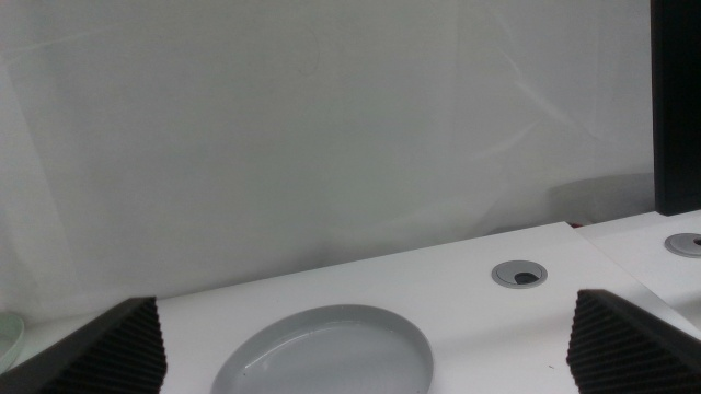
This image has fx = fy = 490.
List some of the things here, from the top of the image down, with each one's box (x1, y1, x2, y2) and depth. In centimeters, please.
1. black monitor: [651, 0, 701, 216]; 37.5 cm
2. gray plate: [211, 305, 434, 394]; 45.9 cm

